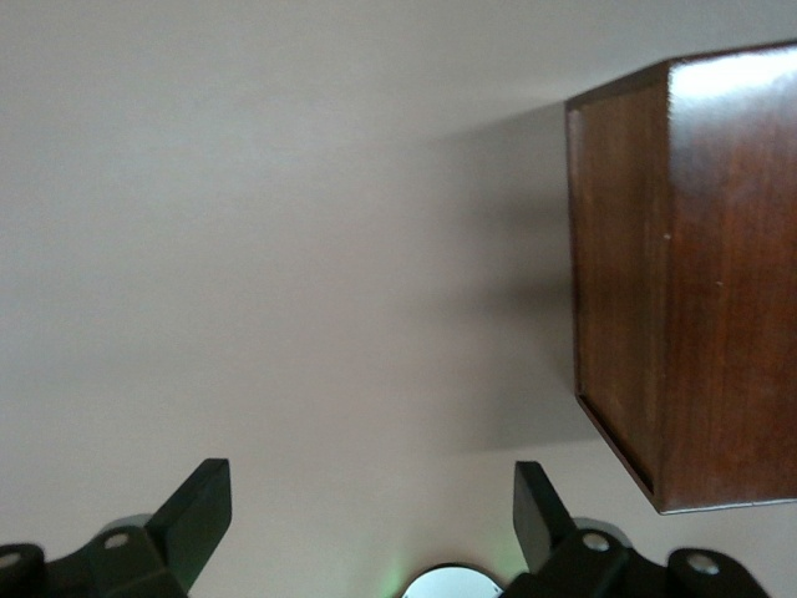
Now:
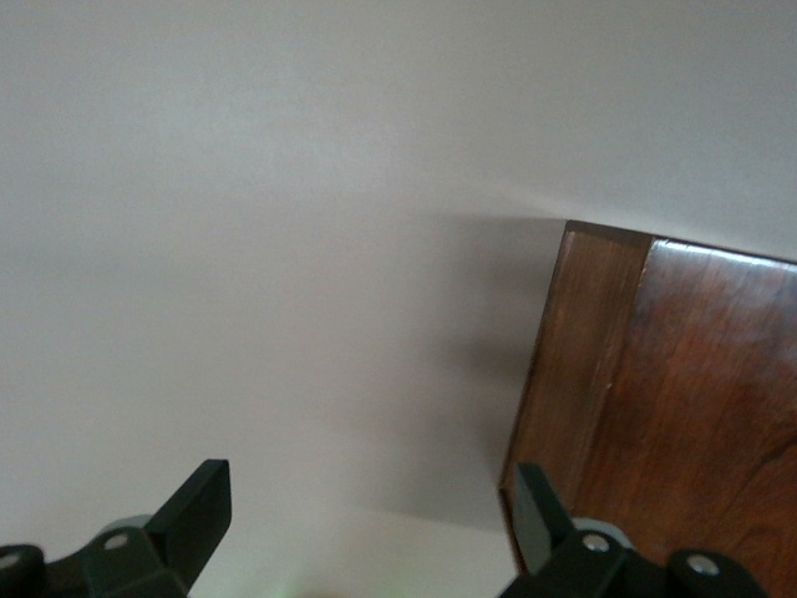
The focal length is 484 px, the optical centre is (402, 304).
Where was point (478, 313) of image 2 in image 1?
[504, 226]
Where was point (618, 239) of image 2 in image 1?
[629, 87]
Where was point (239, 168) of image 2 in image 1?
[223, 160]
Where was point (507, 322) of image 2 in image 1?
[536, 226]
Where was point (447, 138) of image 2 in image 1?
[417, 58]
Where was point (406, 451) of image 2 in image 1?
[475, 387]
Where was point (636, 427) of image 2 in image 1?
[709, 271]
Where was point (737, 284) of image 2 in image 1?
[778, 80]
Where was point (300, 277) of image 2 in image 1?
[317, 248]
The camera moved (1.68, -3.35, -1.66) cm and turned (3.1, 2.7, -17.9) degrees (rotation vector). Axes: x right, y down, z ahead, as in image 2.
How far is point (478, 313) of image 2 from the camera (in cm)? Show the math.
Match in image 1: (504, 226)
Lens distortion: small
Corrected for the turn = (504, 226) rotated by (-3.1, -2.7, 17.9) degrees = (495, 284)
Disparity in y = 284 - 313 = -29 px
Pixels from centre = 284 - 304 = -20 px
Depth = (focal length · move down - pixels from centre · move ahead) / disparity = (484 · (-3.35) - (-20) · (-1.66)) / (-29) = (-1621.4 - 33.2) / (-29) = -1654.6 / (-29) = 57.1 cm
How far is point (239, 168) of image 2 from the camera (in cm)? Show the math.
Match in image 1: (223, 160)
Lens distortion: small
Corrected for the turn = (223, 160) rotated by (-3.1, -2.7, 17.9) degrees = (250, 134)
Disparity in y = 134 - 168 = -34 px
Pixels from centre = 134 - 304 = -170 px
Depth = (focal length · move down - pixels from centre · move ahead) / disparity = (484 · (-3.35) - (-170) · (-1.66)) / (-34) = (-1621.4 - 282.2) / (-34) = -1903.6 / (-34) = 56.0 cm
